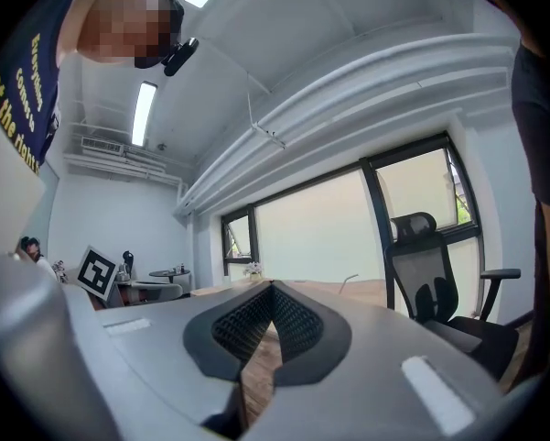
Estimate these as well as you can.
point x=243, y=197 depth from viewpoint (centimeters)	190.6
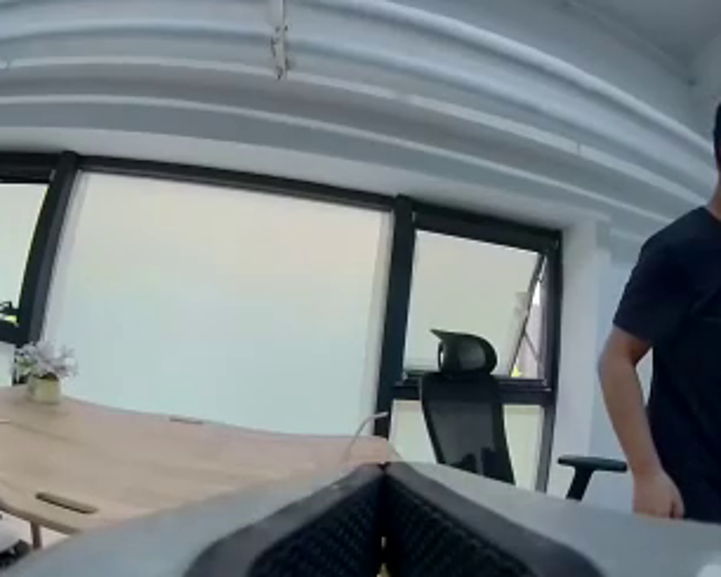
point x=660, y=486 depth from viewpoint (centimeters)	47.4
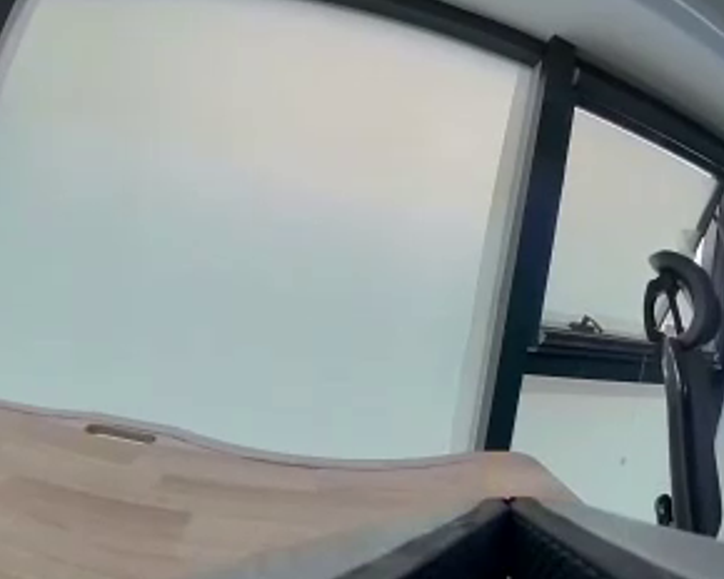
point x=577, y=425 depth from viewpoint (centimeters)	94.5
